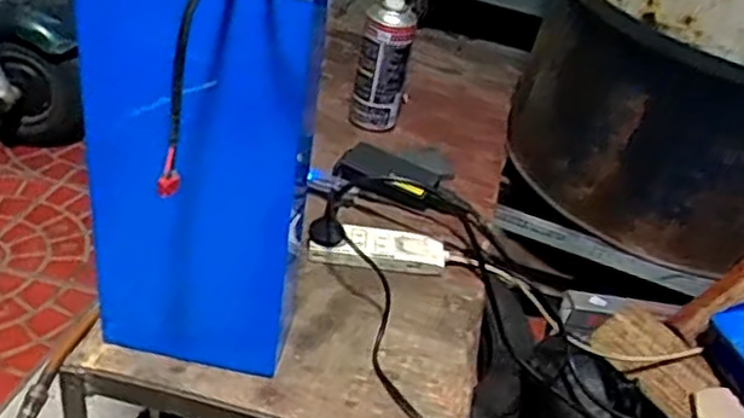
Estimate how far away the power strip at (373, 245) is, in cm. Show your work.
Edge pixels: (308, 242), (446, 258)
Actual span ~ 14.7 cm
Span in the image = sqrt((446 - 308)**2 + (258 - 242)**2) = 139 px
Focal length ~ 780 px
Distance from the camera = focal length * actual span / span in the image = 780 * 14.7 / 139 = 82.5 cm
